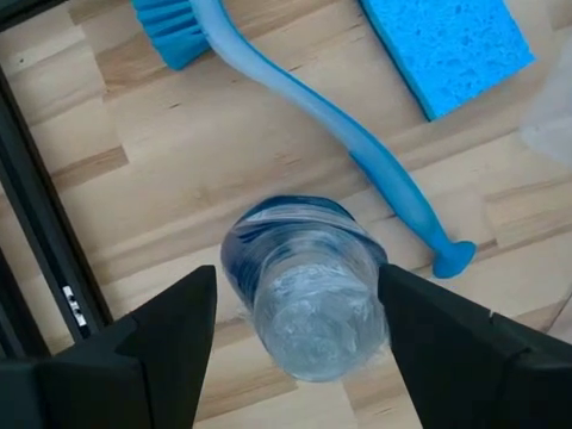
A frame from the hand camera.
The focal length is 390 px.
how far is the blue brush at column 188, row 28 in front of gripper along the direction its pointing
A: 2.7 in
B: 11.6 in
C: 5.6 in
Answer:
C
What is the two-direction offset between the gripper axis and the blue brush at column 188, row 28?
A: left 2.1 in and up 3.2 in
B: left 2.1 in and down 3.2 in
C: right 2.1 in and up 3.2 in
D: right 2.1 in and down 3.2 in
Answer:
A
What translation, sideways and vertical only, points the jaws at the blue sponge?
A: right 3.8 in and up 3.0 in
B: left 3.8 in and down 3.0 in
C: right 3.8 in and down 3.0 in
D: left 3.8 in and up 3.0 in
Answer:
A
What is the depth gap between the gripper fingertips and the blue sponge, along the approach direction only?
A: 10.1 in
B: 5.6 in
Answer:
B
